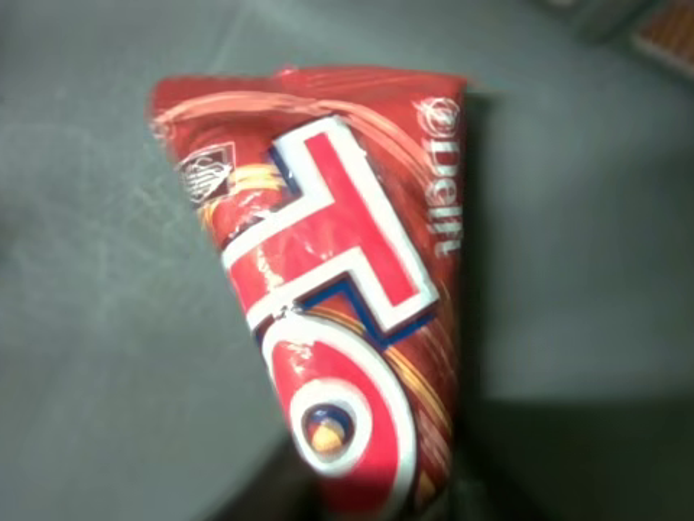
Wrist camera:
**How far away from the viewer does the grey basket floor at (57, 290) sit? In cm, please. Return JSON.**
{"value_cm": 9.9}

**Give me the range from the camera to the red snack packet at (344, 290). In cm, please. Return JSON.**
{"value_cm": 6.7}

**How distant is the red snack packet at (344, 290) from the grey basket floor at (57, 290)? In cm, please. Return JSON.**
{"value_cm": 6.7}

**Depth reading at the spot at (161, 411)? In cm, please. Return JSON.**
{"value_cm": 10.0}

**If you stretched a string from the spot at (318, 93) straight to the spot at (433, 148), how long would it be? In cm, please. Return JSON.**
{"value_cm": 2.0}

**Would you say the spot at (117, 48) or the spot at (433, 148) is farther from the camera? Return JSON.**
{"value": "spot at (117, 48)"}

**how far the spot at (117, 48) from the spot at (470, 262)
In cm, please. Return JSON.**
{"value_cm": 7.9}

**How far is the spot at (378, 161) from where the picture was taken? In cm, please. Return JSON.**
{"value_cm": 7.0}

